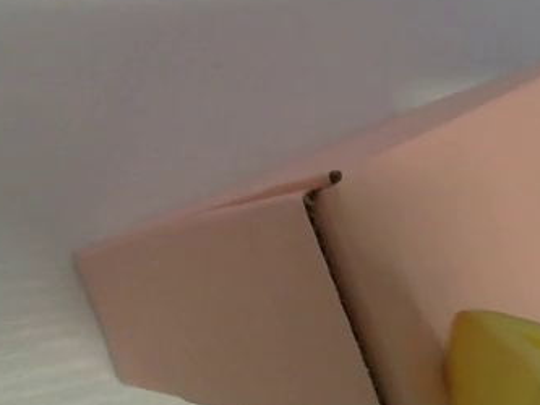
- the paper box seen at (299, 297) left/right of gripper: Right
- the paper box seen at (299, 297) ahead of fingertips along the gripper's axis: 0.5 inches
